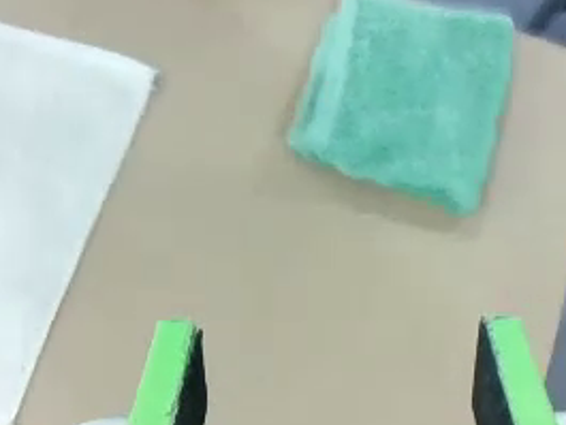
So how far away from us is the green towel @ <404, 95> in this picture (centimeters)? A rough figure will do. Spell it out.
Answer:
sixty-five centimetres
How far are point <359, 9> and the green towel @ <404, 95> from each other (centimeters)? A rough figure will do. Spell it out.
Answer:
ten centimetres
Any idea how far point <389, 381> is from point <253, 370> (centimeters)? A rough figure will do. Spell it out.
Answer:
eleven centimetres
Give me the depth of point <389, 381>. Measure in centimeters. A rough figure will do. Spell it out.
Answer:
fifty-nine centimetres
